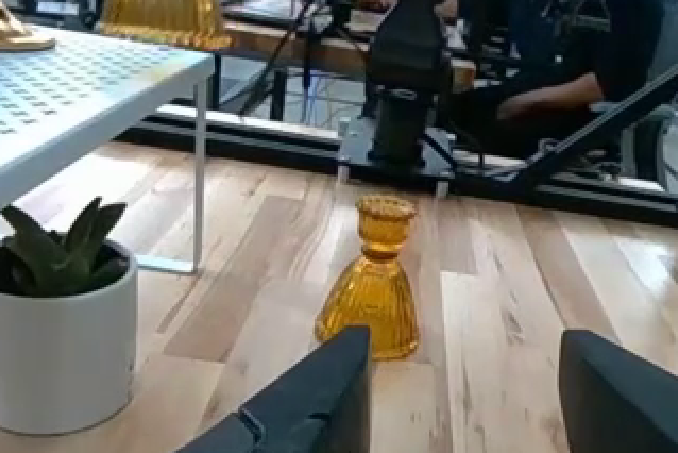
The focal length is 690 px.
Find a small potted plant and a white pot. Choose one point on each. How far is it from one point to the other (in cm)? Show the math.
Small potted plant: pixel (49, 281), depth ≈ 32.3 cm
White pot: pixel (54, 343), depth ≈ 31.6 cm
Offset in the image plane ≈ 2.9 cm
Depth offset = 32.3 - 31.6 = 0.7 cm
Distance = sqrt(offset in the image plane^2 + depth offset^2) = sqrt(2.9^2 + 0.7^2) = 3.0 cm
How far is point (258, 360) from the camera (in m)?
0.42
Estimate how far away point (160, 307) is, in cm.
45.7
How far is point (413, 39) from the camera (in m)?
0.69
